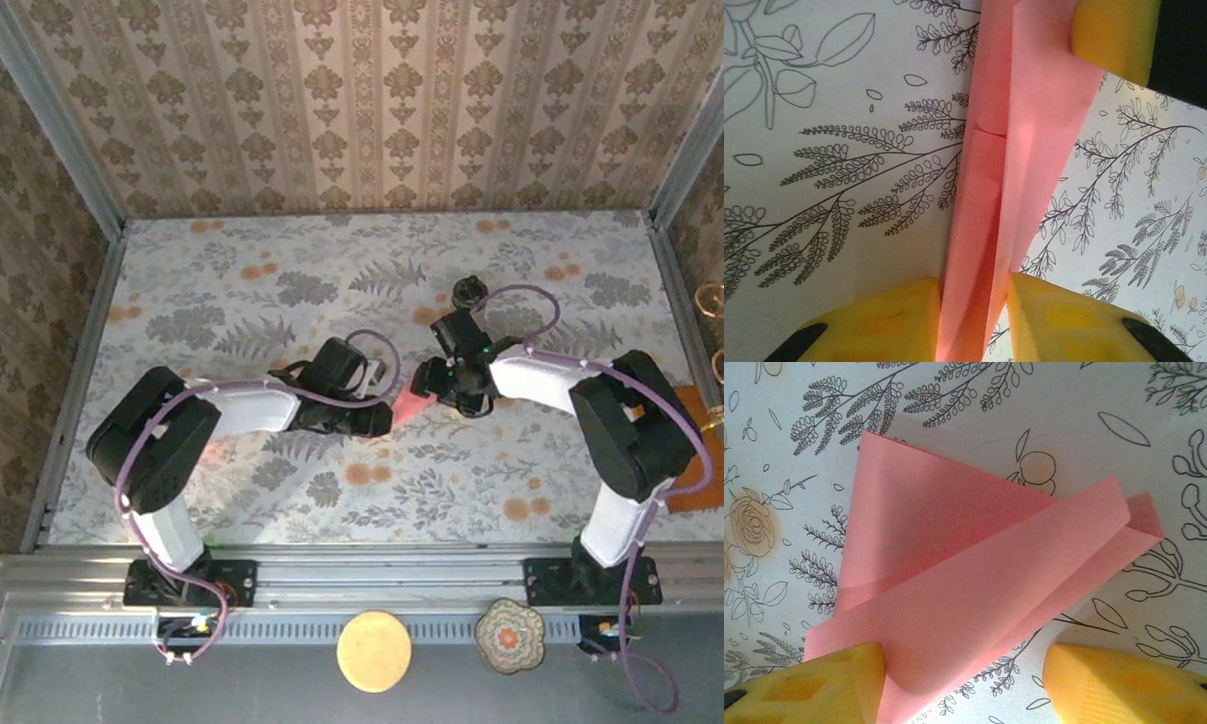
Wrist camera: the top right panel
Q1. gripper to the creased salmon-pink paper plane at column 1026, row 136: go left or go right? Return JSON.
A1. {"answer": "right"}

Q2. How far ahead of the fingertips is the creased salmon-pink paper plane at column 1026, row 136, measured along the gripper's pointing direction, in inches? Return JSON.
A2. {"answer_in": 1.2}

